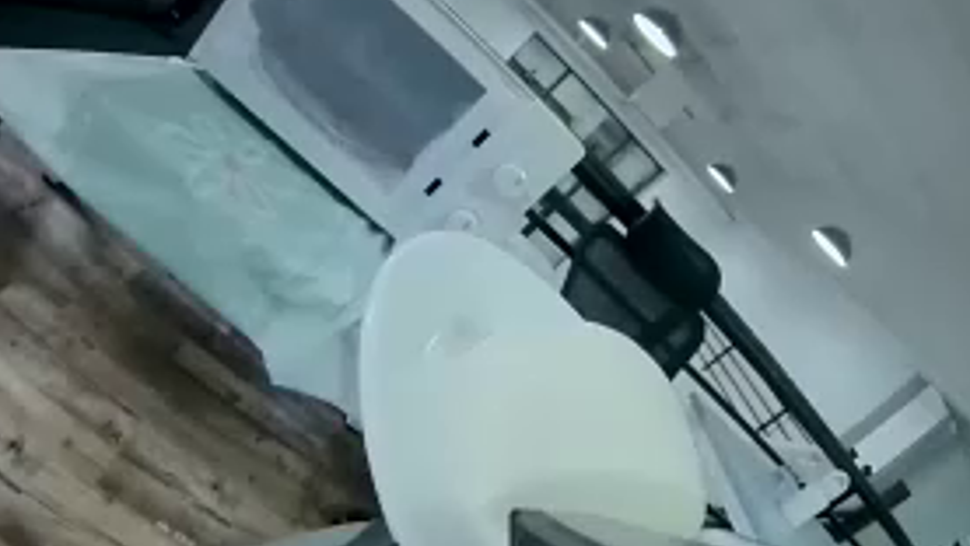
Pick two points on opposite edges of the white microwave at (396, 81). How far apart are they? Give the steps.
Physical size ~ 23.7 cm
Edges: (318, 170), (455, 15)
Apparent size = sqrt((455 - 318)**2 + (170 - 15)**2) = 207 px
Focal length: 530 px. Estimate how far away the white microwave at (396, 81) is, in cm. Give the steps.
Distance = focal length * physical size / apparent size = 530 * 23.7 / 207 = 60.7 cm
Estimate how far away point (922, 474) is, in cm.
433.8
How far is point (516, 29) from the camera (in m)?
5.976
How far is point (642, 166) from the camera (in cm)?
631.5
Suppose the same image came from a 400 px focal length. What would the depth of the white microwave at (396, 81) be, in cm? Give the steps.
Distance = focal length * physical size / apparent size = 400 * 23.7 / 207 = 45.8 cm
